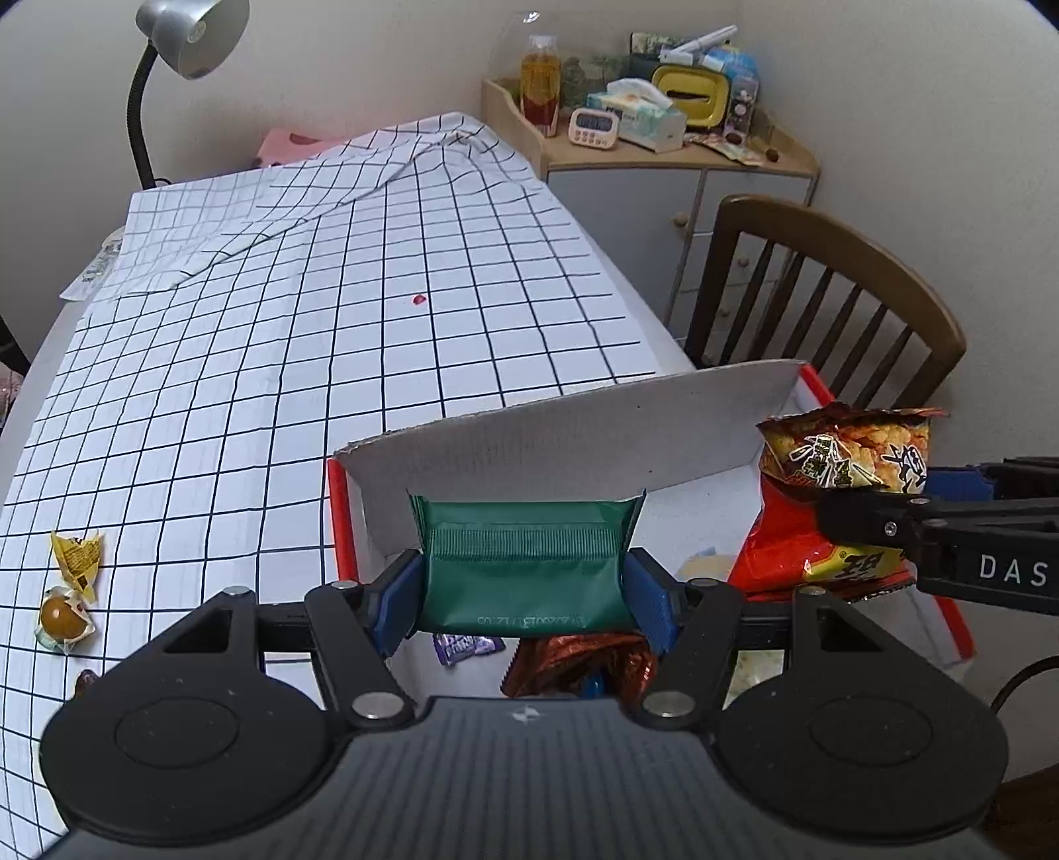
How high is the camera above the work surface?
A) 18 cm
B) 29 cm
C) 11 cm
B
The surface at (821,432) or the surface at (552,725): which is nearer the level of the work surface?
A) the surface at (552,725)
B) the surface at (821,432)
B
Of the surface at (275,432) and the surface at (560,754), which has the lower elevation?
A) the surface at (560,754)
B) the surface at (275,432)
B
